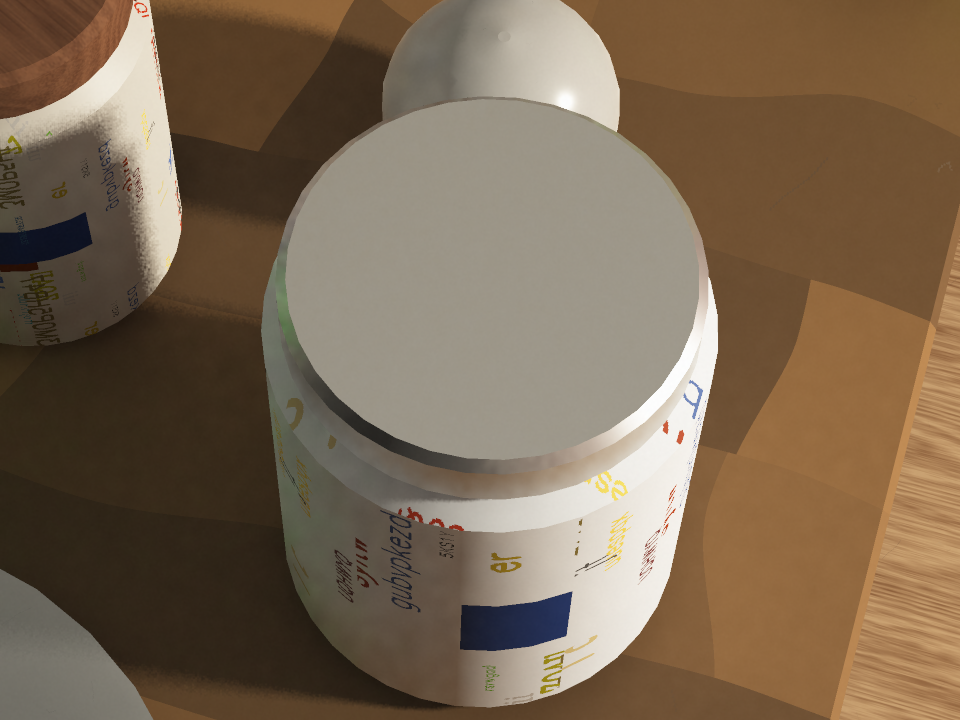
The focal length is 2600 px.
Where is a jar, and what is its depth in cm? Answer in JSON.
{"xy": [486, 396], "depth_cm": 47.9}
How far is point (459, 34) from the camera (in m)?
0.596
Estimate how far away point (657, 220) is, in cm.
49.8
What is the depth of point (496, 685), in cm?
56.0
